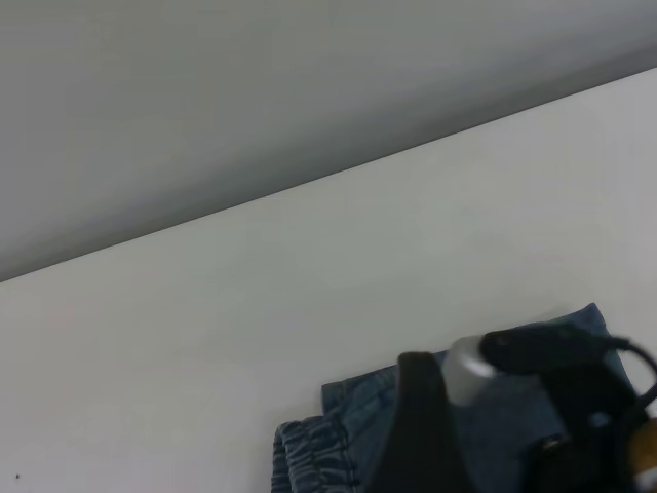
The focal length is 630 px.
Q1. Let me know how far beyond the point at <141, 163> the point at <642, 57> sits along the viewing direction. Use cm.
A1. 11 centimetres.

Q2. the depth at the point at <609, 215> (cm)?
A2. 55 centimetres.

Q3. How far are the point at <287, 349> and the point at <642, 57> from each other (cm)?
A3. 51 centimetres.

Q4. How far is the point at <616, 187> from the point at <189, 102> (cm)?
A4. 38 centimetres.

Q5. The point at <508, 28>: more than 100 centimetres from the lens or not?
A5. No.

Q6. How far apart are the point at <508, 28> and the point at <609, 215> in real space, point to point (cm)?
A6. 20 centimetres.

